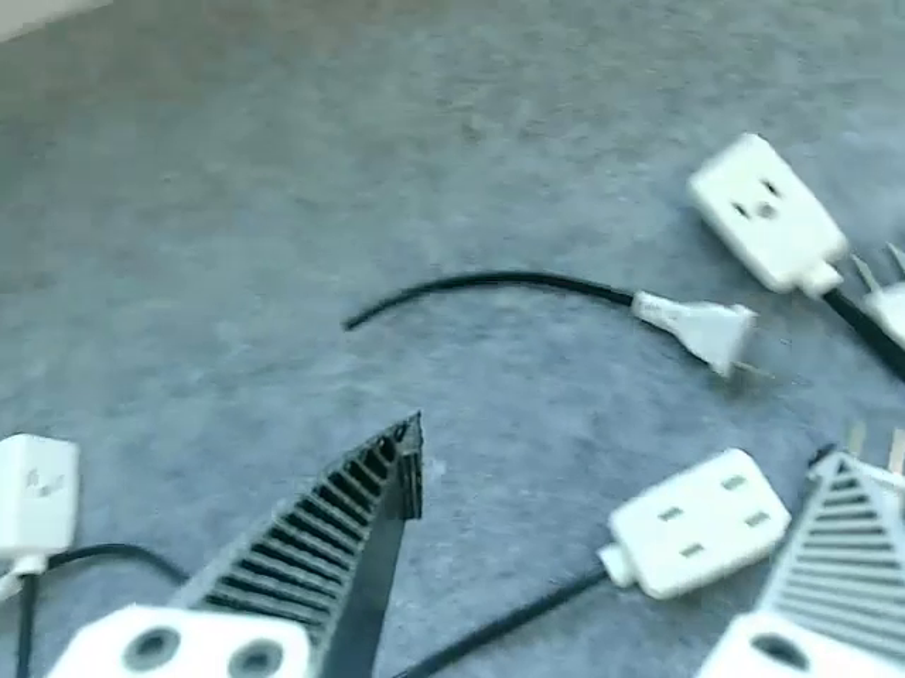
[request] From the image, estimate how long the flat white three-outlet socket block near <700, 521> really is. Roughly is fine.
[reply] About 0.06 metres, I think.
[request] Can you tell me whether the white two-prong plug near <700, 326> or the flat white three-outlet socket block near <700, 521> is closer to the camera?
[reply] The flat white three-outlet socket block.
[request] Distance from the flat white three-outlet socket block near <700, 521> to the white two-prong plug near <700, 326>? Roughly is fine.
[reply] Estimated: 0.07 metres.
